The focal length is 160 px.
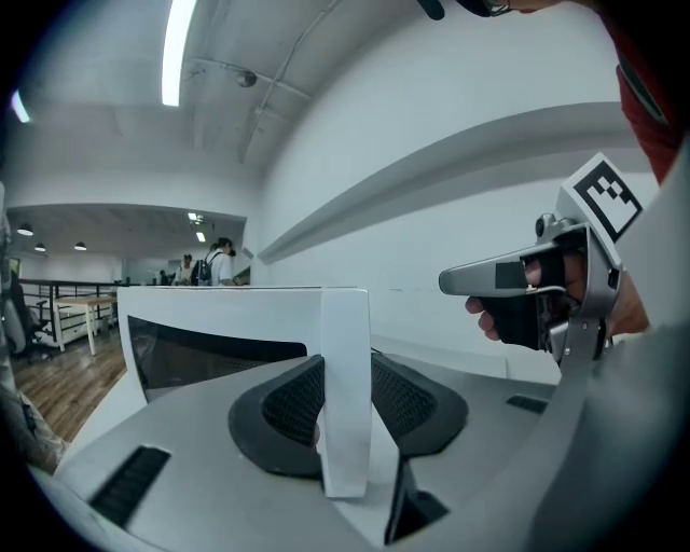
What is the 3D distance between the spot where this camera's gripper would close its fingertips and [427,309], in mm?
601

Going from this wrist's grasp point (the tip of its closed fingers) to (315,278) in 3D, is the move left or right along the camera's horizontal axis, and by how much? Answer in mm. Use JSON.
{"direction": "left", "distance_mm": 254}

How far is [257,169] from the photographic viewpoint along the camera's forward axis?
2349mm

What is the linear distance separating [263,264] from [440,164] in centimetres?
250.2

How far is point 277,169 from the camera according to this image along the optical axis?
1782 millimetres

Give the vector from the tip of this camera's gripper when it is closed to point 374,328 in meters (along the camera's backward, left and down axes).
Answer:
(-0.703, -0.137, 0.222)

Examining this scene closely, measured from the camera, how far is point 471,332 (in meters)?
0.48

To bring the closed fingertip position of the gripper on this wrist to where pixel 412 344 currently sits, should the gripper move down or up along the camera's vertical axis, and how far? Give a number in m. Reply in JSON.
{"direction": "down", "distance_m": 0.249}

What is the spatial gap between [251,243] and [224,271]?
1067mm

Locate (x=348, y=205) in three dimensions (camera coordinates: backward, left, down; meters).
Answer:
(-0.930, -0.013, -0.418)

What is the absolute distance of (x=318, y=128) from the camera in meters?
1.04

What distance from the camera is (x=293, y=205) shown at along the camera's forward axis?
1.26 metres

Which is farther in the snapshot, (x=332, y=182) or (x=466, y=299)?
(x=332, y=182)

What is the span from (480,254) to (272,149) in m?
2.87

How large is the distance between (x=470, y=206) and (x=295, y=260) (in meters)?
1.44

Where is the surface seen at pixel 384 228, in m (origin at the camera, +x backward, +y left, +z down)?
(-0.785, -0.188, -0.236)

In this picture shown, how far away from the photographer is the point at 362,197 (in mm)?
839

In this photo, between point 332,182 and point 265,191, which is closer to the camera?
point 332,182

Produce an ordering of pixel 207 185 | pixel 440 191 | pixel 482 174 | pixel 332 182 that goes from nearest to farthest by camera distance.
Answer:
1. pixel 482 174
2. pixel 440 191
3. pixel 332 182
4. pixel 207 185

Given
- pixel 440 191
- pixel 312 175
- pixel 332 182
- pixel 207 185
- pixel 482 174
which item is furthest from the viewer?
pixel 207 185

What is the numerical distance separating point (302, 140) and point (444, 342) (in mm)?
1884

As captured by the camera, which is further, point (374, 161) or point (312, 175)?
point (312, 175)

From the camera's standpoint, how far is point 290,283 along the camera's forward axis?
1.65 meters

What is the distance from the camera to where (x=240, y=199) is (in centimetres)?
221.3

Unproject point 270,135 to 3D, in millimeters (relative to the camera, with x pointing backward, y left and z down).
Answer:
(-1722, 1059, -1942)

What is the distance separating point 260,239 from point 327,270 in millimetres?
1533

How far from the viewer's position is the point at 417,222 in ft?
2.14
